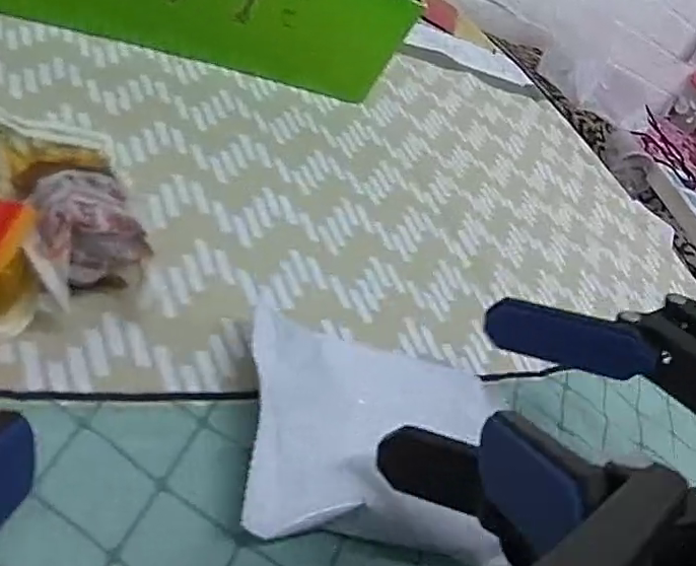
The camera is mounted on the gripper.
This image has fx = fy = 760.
Is the spot at <420, 200> less than 69 cm out from the lens? Reply YES or NO.
YES.
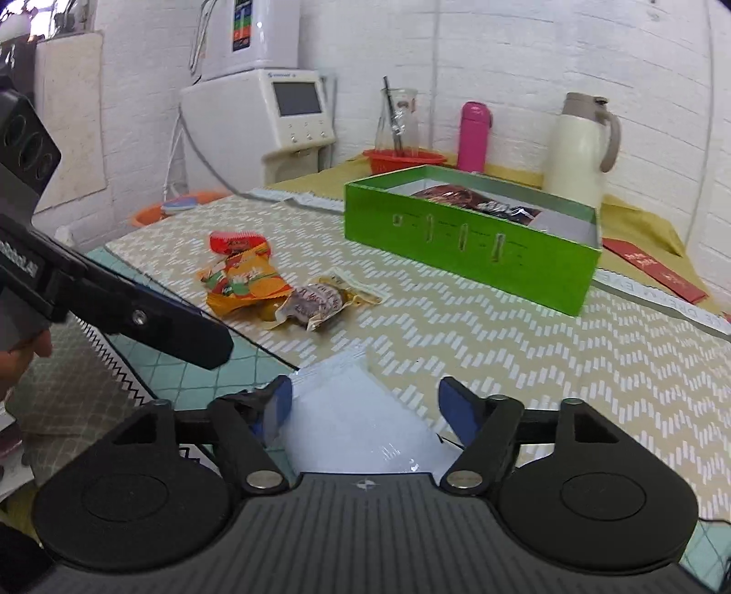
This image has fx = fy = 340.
Is the spot at <168, 75> less than 50 cm out from the lens? Reply YES or NO.
NO.
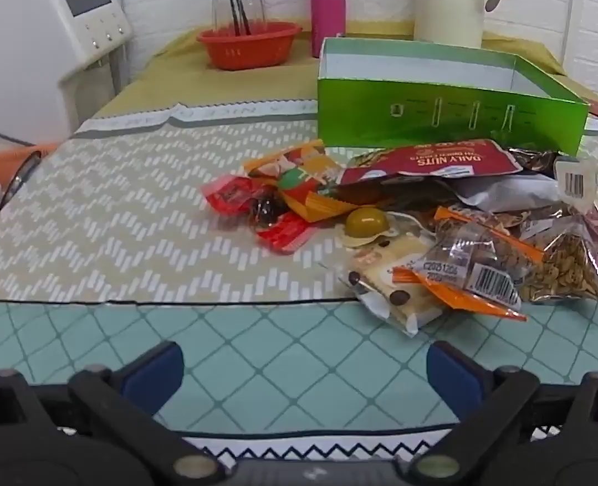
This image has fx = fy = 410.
Is the spot at <437, 454> less than 8 cm out from the lens? Reply YES or NO.
YES.
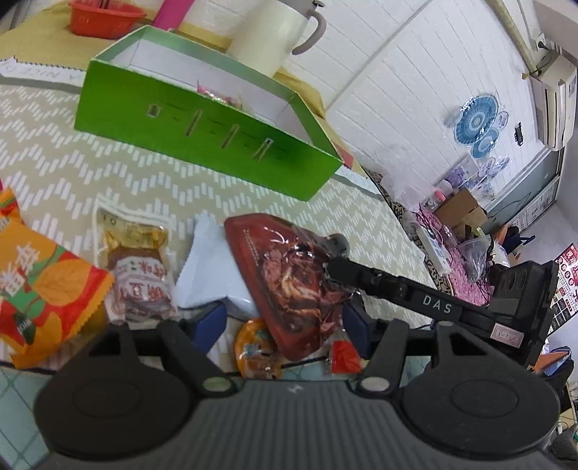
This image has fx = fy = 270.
Is the spot at <378, 201> less than 80 cm out from the lens? Reply YES or NO.
YES.
